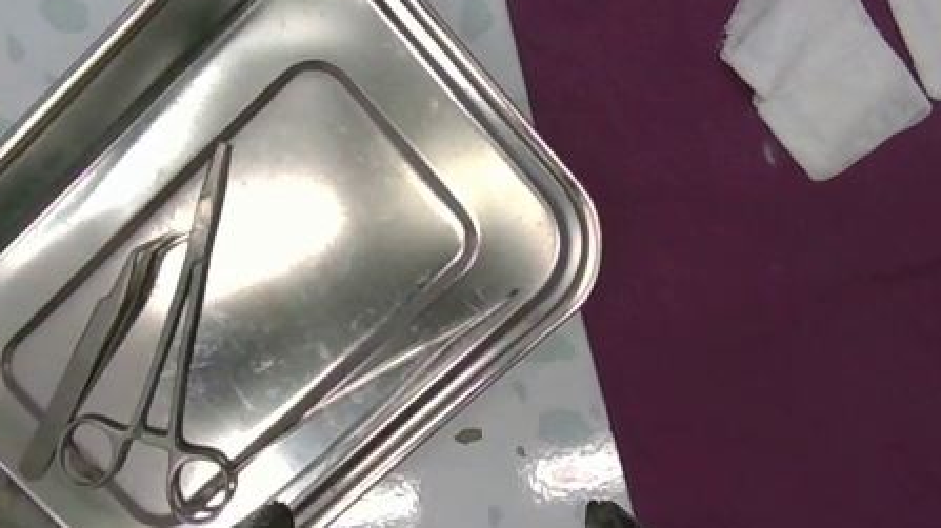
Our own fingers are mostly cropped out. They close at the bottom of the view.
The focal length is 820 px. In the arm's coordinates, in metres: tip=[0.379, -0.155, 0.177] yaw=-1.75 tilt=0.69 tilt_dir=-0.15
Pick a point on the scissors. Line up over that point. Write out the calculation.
Scissors: at (85, 470)
Where the gripper would land: (464, 395)
Offset right in the picture: about -0.148 m
Offset up in the picture: about -0.038 m
Picture right, in the arm's axes = (cos(yaw), sin(yaw)) = (cos(-1.75), sin(-1.75)) = (-0.178, -0.984)
Picture up, in the arm's axes = (-sin(yaw), cos(yaw)) = (0.984, -0.178)
Move = offset right * picture right + offset up * picture up = -0.148 * (-0.178, -0.984) + (-0.038) * (0.984, -0.178) = (-0.011, 0.152) m
New position = tip + move = (0.379, -0.155) + (-0.011, 0.152) = (0.368, -0.003) m
Distance to move = sqrt((-0.011)^2 + 0.152^2) = 0.152 m
Already lined up (within 0.02 m)? 0.152 >= 0.02, so no
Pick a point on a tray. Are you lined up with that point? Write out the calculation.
Tray: at (409, 242)
Where the gripper would land: (464, 395)
Offset right in the picture: about -0.021 m
Offset up in the picture: about 0.049 m
Picture right, in the arm's axes = (cos(yaw), sin(yaw)) = (cos(-1.75), sin(-1.75)) = (-0.178, -0.984)
Picture up, in the arm's axes = (-sin(yaw), cos(yaw)) = (0.984, -0.178)
Move = offset right * picture right + offset up * picture up = -0.021 * (-0.178, -0.984) + 0.049 * (0.984, -0.178) = (0.052, 0.012) m
New position = tip + move = (0.379, -0.155) + (0.052, 0.012) = (0.431, -0.143) m
Distance to move = sqrt(0.052^2 + 0.012^2) = 0.053 m
Lined up (within 0.02 m)? 0.053 >= 0.02, so no
